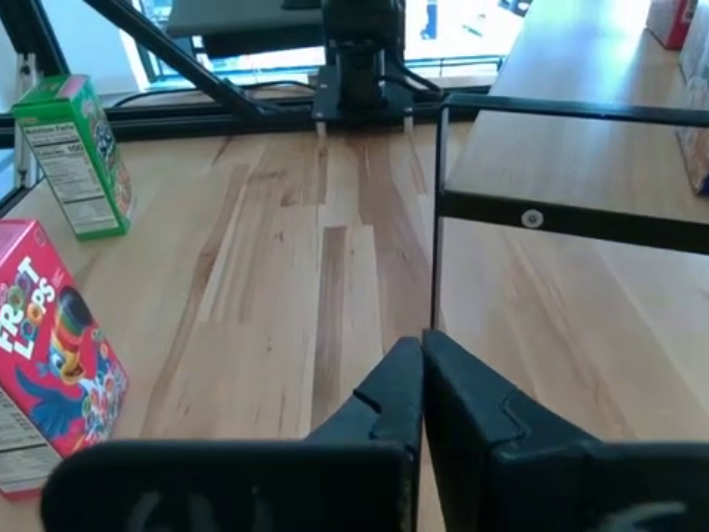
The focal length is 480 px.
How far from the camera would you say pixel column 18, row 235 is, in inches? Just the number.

8.7

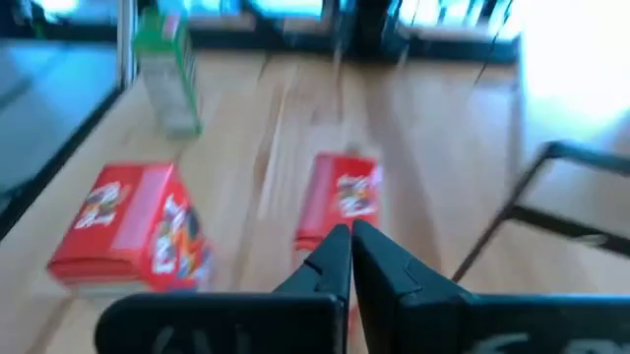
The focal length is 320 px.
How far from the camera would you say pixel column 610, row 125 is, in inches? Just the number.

17.1

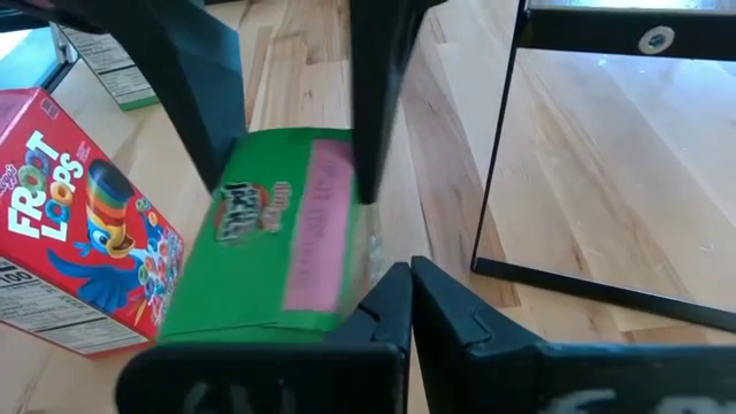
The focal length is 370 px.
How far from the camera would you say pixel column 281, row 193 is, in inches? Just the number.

4.0

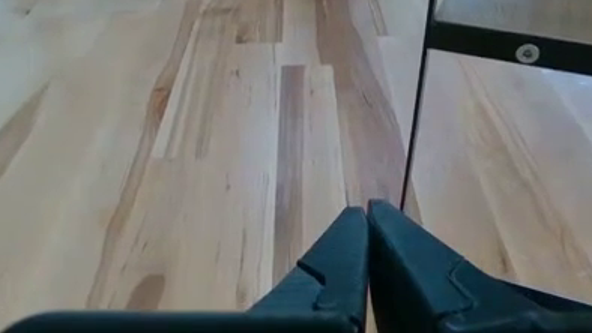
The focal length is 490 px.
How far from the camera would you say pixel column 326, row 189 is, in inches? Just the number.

12.3

